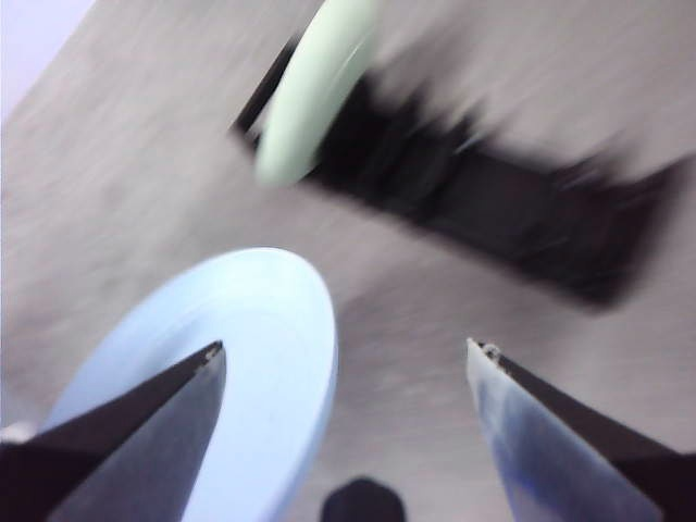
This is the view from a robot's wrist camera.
Q: Looking at the image, are the gripper's fingertips to the left or to the right of the black rack @ (511, 208)?
A: left
Q: For the black rack @ (511, 208) to end up at the blue plate @ (262, 348), does it shift right or left?
A: left
Q: The blue plate @ (262, 348) stays put while the black rack @ (511, 208) is moved to it. Is that move closer to the camera or farther from the camera?
A: closer
Q: i want the blue plate @ (262, 348) where the green plate @ (317, 91) is. how far left/right, up/down and forward/back in camera terms? Give it in mm.
A: 25 millimeters to the right, 192 millimeters up, 103 millimeters forward
